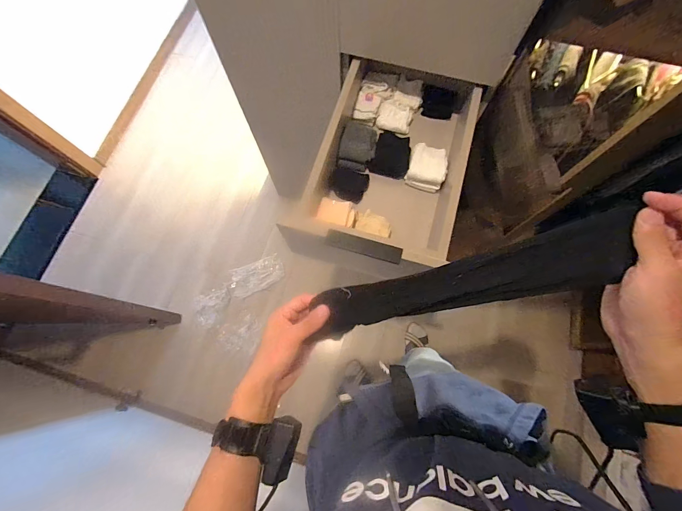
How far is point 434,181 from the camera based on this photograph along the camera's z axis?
763mm

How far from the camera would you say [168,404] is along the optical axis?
1.517 m

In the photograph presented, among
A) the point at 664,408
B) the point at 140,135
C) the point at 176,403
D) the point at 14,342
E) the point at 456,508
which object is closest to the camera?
the point at 456,508

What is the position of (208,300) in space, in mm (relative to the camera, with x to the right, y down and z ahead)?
(-612, 210, 1466)

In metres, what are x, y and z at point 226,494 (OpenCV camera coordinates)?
(-0.127, 0.264, 0.350)

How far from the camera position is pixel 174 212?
5.390ft

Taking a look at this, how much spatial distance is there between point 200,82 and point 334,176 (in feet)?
4.761

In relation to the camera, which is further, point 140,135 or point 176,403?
point 140,135

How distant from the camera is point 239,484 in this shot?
0.358 meters

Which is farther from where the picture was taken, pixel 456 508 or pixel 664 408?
pixel 664 408

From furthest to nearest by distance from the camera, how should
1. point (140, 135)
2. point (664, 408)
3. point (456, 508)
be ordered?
point (140, 135)
point (664, 408)
point (456, 508)

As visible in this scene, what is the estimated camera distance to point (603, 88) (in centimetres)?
78.5

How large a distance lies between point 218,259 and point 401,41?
127.5 cm

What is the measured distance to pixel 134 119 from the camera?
1.750 m

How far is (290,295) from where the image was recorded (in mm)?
1513

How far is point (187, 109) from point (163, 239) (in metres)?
0.735

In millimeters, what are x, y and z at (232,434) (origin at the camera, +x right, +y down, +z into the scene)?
(-127, 210, 373)

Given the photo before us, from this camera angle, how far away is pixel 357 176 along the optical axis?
0.807m

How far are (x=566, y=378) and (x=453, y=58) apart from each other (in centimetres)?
123.4

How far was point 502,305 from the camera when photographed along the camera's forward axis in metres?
1.314

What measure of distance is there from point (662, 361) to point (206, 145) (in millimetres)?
1860

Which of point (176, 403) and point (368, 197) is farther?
point (176, 403)

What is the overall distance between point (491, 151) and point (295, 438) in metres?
0.780
